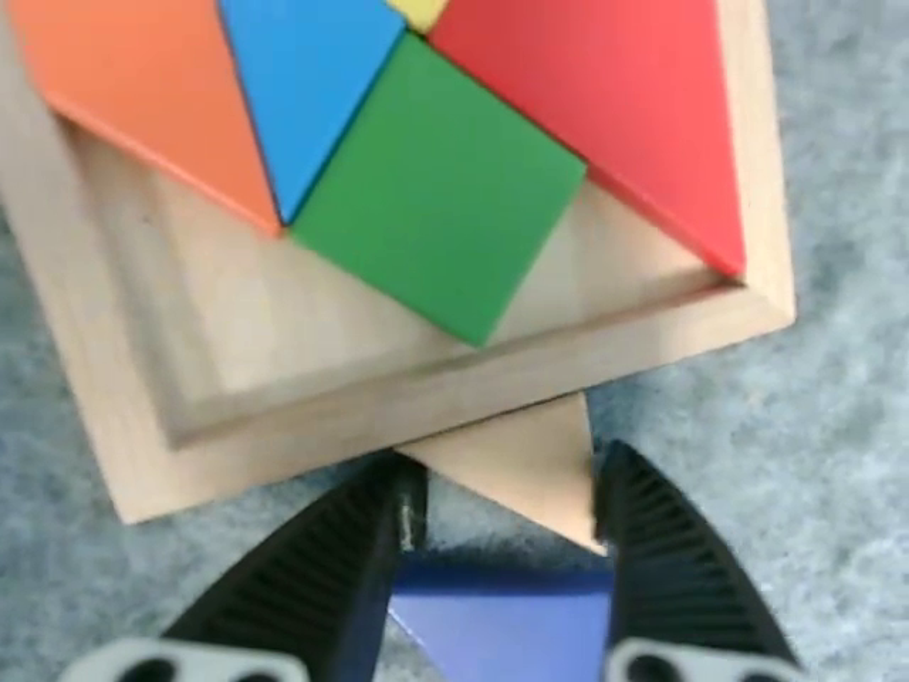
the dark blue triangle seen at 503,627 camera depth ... 12.1 cm
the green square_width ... 3.4 cm
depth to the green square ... 9.8 cm
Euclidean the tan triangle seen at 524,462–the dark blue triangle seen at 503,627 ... 3.3 cm
